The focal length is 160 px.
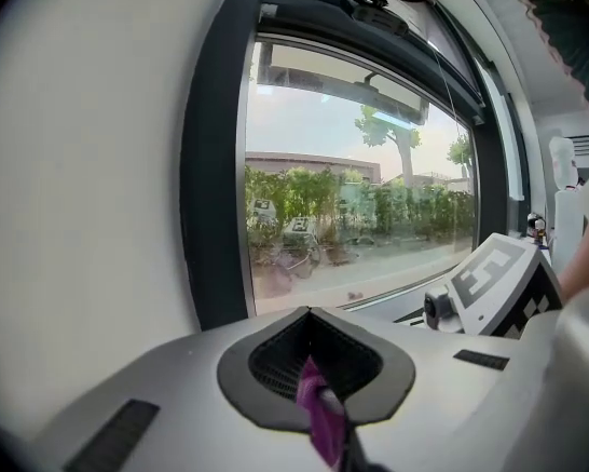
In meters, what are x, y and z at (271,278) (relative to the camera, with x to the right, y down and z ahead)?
(-0.042, 0.076, 0.289)

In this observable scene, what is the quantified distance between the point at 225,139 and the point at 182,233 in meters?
0.077

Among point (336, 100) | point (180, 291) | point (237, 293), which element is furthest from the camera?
point (336, 100)

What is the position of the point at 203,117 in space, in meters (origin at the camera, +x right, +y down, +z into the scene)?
(-0.072, -0.090, 0.100)

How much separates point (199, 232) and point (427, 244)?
0.530 meters

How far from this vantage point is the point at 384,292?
0.350 metres

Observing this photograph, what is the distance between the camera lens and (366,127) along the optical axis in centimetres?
31.1

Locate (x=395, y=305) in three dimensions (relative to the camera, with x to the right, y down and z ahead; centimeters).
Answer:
(20.7, 14.7, 29.2)

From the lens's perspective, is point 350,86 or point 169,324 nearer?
point 169,324

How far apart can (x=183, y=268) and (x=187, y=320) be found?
0.125 feet

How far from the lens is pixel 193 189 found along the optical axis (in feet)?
0.353

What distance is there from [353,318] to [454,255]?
641 millimetres

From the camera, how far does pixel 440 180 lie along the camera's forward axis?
385 millimetres

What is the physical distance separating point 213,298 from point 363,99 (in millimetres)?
475

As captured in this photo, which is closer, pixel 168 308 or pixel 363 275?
pixel 168 308

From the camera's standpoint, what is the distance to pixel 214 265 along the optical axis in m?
0.119

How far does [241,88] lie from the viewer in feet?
0.340

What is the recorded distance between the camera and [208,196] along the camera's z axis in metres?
0.111

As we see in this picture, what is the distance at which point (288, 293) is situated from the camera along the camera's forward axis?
30.0cm

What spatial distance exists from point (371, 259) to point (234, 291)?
309 mm

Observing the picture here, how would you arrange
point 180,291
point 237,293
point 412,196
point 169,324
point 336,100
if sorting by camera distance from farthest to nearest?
point 412,196, point 336,100, point 237,293, point 180,291, point 169,324

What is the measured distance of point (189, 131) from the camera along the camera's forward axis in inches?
3.93

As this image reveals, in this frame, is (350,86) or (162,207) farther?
(350,86)
